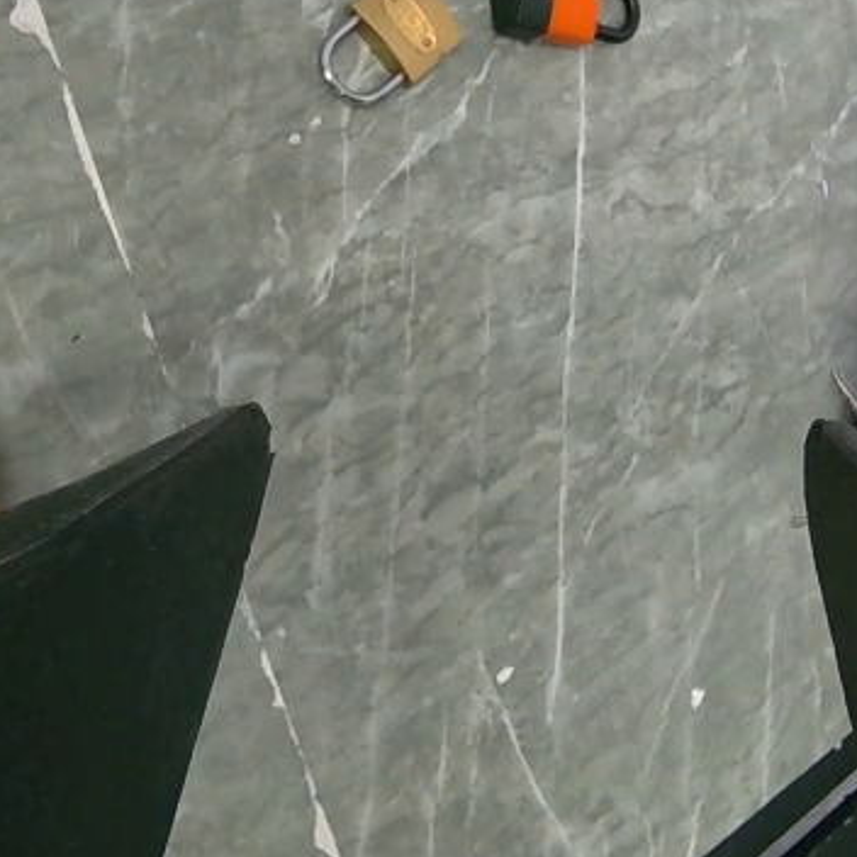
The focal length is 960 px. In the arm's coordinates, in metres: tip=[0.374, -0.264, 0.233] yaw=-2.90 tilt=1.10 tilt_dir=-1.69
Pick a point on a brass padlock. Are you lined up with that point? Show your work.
Brass padlock: pixel (405, 18)
Spot straight below the gripper: (203, 425)
Gap right in the picture ≈ 0.062 m
Gap up in the picture ≈ 0.155 m
Picture right, in the arm's axes = (cos(yaw), sin(yaw)) = (cos(-2.90), sin(-2.90)) = (-0.971, -0.239)
Picture up, in the arm's axes = (-sin(yaw), cos(yaw)) = (0.239, -0.971)
Move = gap right · picture right + gap up · picture up = 0.062 · (-0.971, -0.239) + 0.155 · (0.239, -0.971) = (-0.023, -0.165) m
New position = tip + move = (0.374, -0.264) + (-0.023, -0.165) = (0.351, -0.429) m
Length of the move = √((-0.023)² + (-0.165)²) = 0.167 m
Lined up (within 0.02 m)? 0.167 ≥ 0.02, so no
